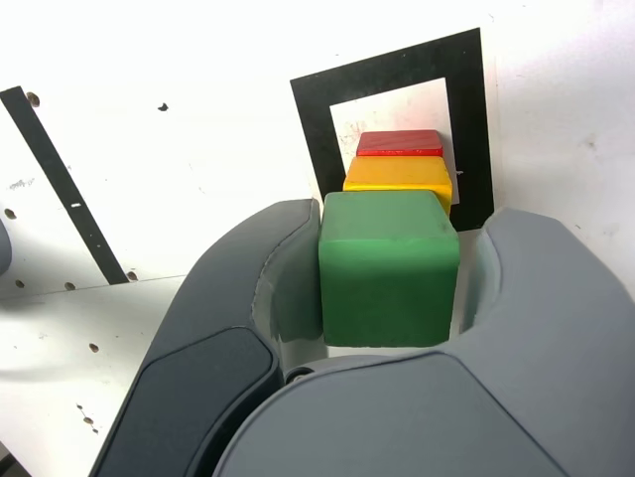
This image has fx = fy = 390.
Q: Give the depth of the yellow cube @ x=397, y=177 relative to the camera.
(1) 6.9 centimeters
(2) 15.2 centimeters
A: 2
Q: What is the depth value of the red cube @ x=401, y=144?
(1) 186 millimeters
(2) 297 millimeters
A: 1
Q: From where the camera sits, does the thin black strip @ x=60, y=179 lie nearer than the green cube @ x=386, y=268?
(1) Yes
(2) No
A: 2
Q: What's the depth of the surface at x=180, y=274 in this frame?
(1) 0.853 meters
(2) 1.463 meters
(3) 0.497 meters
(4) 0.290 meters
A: 4
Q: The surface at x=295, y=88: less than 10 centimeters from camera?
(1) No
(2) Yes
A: 1
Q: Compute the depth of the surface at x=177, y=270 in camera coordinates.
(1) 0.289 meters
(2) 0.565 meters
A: 1
